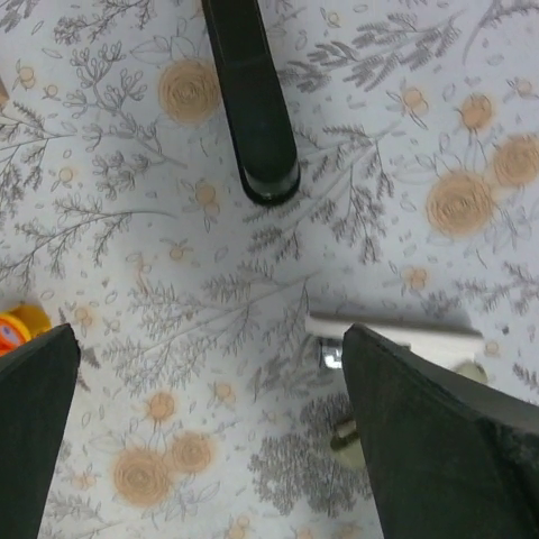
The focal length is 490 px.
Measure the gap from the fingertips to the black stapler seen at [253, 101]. 14.0 centimeters
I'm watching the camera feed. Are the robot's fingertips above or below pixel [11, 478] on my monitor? above
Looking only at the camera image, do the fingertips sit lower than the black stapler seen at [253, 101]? yes
